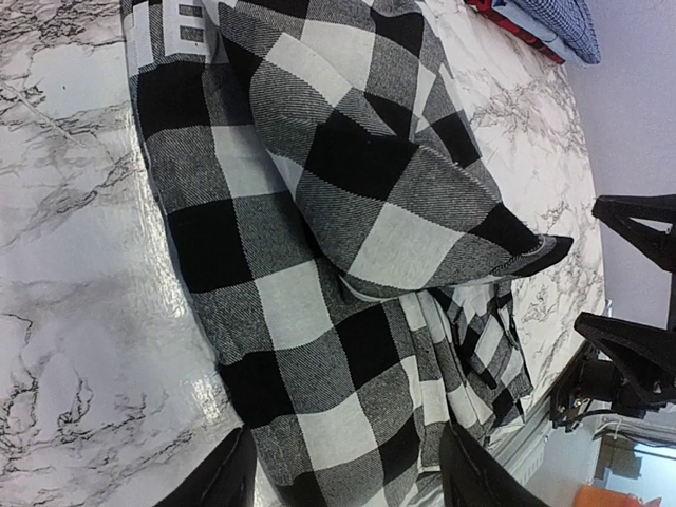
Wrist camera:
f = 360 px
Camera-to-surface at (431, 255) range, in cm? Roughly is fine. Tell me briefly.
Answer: Roughly 16 cm.
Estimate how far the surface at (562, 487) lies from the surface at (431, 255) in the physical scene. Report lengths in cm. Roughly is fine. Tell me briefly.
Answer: Around 63 cm, point to point.
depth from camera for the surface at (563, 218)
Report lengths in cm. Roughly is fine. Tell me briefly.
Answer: Roughly 40 cm.
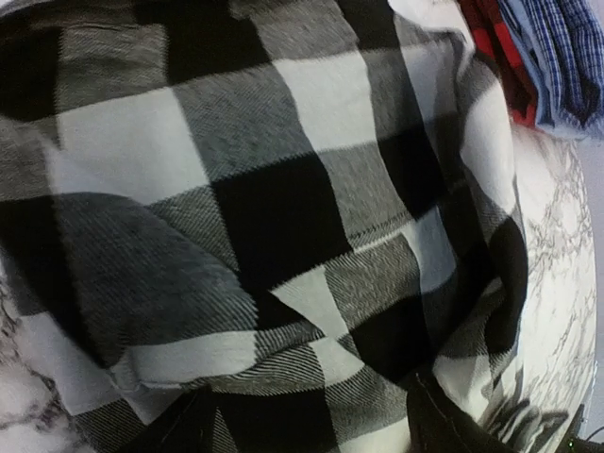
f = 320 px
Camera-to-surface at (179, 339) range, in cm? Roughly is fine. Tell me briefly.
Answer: Roughly 10 cm.
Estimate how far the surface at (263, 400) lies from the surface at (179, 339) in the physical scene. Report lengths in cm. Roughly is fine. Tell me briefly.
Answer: Around 4 cm, point to point.
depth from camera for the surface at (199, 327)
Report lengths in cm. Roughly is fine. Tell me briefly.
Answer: Roughly 10 cm.
